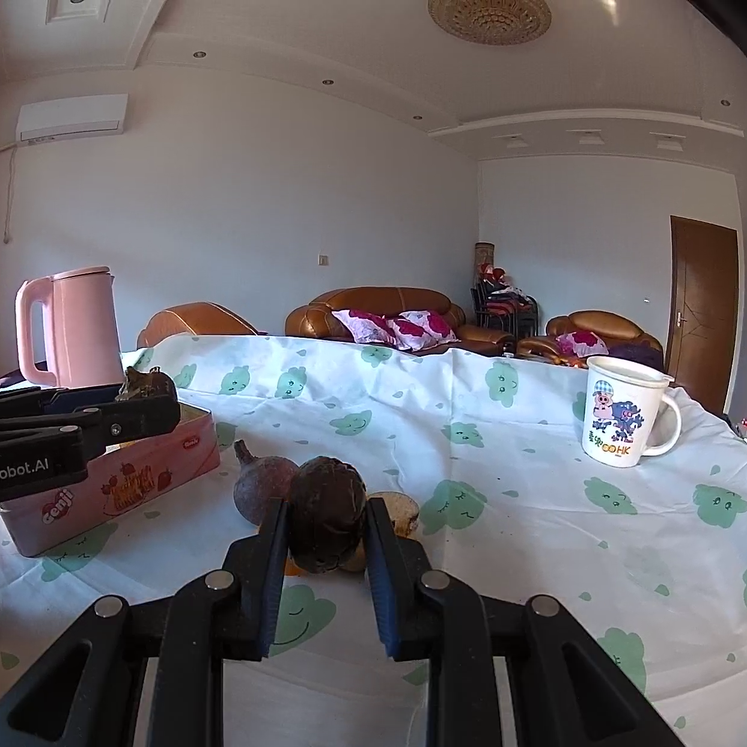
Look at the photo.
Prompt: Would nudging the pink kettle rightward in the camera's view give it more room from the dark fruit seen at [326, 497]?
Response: no

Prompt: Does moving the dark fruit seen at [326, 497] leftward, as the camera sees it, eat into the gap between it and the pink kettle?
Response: yes

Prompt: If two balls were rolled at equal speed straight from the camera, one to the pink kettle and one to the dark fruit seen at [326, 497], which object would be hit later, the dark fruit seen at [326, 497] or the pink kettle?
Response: the pink kettle

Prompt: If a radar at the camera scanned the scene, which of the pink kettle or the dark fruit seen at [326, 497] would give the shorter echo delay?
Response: the dark fruit

